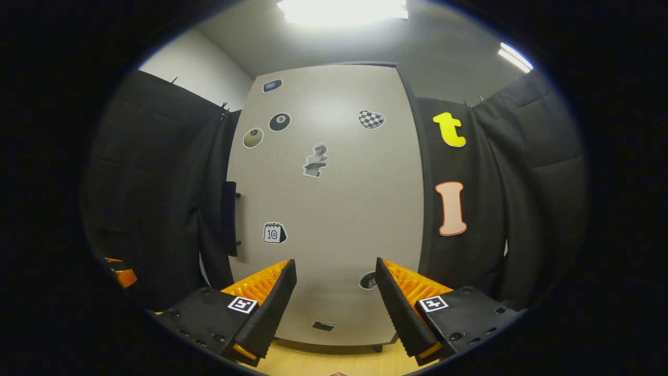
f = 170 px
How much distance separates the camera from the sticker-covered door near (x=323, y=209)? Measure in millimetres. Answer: 245 millimetres
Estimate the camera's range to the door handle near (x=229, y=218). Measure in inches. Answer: 8.8 inches
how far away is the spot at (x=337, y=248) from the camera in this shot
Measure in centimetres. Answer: 23.3 centimetres
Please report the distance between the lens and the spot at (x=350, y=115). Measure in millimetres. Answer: 264 millimetres
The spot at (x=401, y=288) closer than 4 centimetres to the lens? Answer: Nope
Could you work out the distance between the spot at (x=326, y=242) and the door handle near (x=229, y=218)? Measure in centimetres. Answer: 15.9 centimetres
